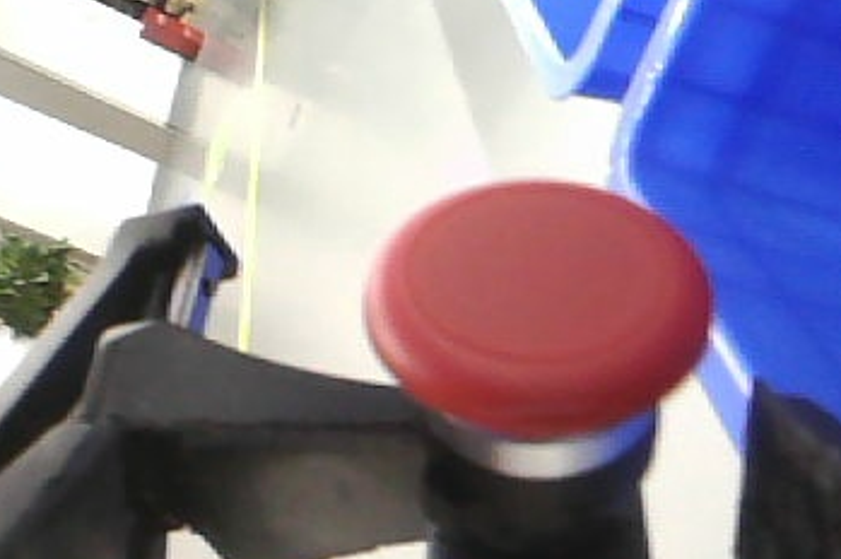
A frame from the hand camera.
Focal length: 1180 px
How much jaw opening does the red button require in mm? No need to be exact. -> 37 millimetres
